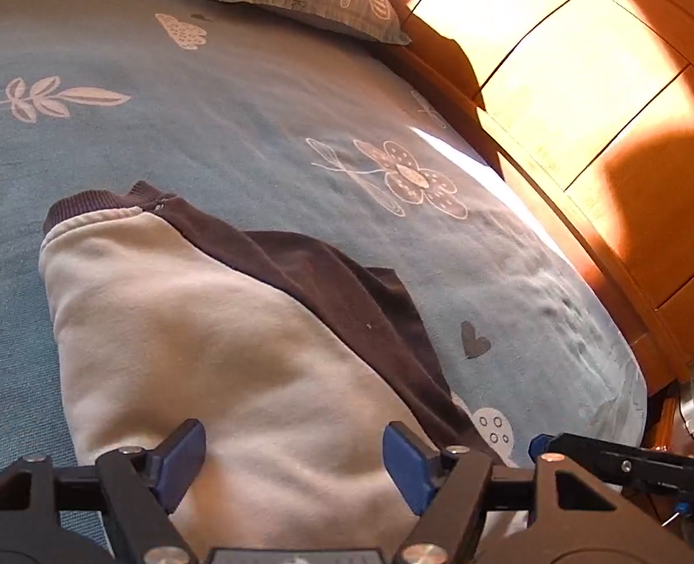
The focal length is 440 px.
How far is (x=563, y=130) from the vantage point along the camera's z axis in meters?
0.689

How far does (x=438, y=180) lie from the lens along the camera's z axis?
0.572 meters

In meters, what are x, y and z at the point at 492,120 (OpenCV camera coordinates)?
(0.280, -0.308, 0.764)

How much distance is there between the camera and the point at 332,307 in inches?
9.43

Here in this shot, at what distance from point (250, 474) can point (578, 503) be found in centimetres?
11.2

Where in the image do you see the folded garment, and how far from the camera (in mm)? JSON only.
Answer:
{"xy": [212, 341], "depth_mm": 173}

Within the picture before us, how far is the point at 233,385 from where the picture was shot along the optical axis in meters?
0.170

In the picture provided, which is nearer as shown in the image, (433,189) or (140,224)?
(140,224)

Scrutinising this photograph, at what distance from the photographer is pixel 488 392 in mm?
332

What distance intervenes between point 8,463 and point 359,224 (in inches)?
12.59

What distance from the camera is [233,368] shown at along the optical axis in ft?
0.568

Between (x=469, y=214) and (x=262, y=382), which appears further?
(x=469, y=214)

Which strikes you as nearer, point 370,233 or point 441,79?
point 370,233

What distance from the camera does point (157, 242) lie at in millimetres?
189

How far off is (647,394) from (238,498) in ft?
2.247

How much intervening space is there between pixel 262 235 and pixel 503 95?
0.692 m

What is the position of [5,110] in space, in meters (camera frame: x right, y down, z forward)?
(-0.257, -0.143, 0.245)

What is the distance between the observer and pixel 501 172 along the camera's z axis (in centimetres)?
77.3
